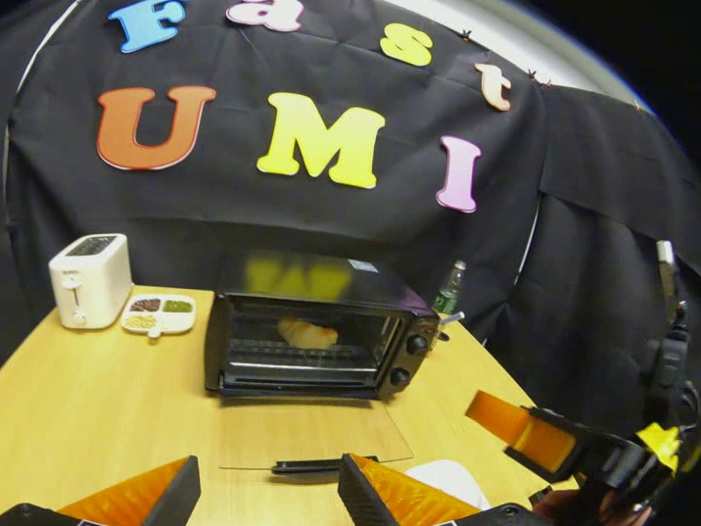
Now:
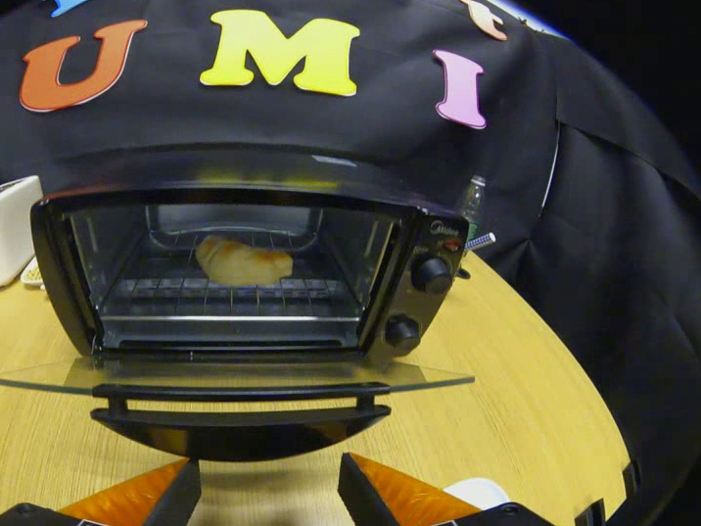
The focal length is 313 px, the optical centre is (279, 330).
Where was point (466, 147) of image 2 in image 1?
[458, 228]
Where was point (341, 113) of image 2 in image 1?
[363, 203]
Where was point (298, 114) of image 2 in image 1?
[330, 204]
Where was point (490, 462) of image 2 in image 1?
[455, 451]
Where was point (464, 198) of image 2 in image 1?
[449, 277]
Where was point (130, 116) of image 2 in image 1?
[200, 192]
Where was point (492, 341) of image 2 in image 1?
[460, 383]
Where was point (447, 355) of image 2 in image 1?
[427, 391]
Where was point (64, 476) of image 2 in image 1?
[205, 460]
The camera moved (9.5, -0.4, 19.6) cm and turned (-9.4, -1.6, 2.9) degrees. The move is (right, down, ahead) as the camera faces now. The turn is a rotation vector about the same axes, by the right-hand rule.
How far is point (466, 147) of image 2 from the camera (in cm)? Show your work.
In image 1: (458, 228)
Lens distortion: too large to triangulate
Depth by eye ≈ 53.3 cm
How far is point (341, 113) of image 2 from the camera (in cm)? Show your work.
In image 1: (363, 203)
Lens distortion: too large to triangulate
Depth by eye ≈ 49.3 cm
